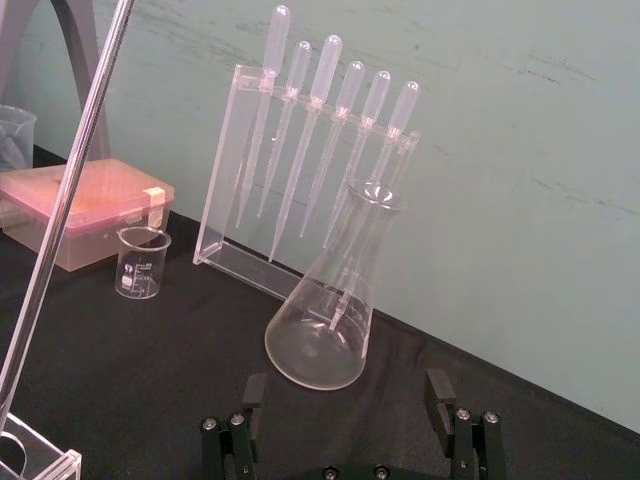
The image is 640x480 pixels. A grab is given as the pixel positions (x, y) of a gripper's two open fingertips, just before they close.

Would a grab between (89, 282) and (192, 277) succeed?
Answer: Yes

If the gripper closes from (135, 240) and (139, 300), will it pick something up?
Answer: Yes

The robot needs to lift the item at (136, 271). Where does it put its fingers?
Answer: [[99, 264], [178, 271]]

